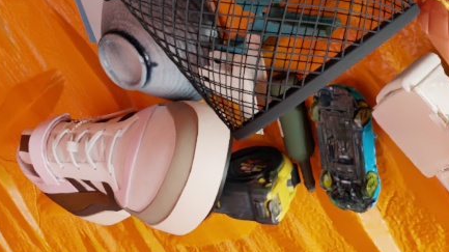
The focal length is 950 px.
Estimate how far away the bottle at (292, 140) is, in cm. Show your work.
Edge pixels: (283, 79), (311, 191)
True span: about 9.4 cm
Span in pixels = sqrt((311 - 283)^2 + (191 - 79)^2) = 115 px
Distance from the camera = focal length * true span / span in pixels = 950 * 9.4 / 115 = 77.7 cm
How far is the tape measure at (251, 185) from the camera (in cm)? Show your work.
Edge pixels: (271, 146), (246, 221)
True span: about 6.5 cm
Span in pixels = sqrt((271 - 246)^2 + (221 - 146)^2) = 79 px
Distance from the camera = focal length * true span / span in pixels = 950 * 6.5 / 79 = 78.2 cm
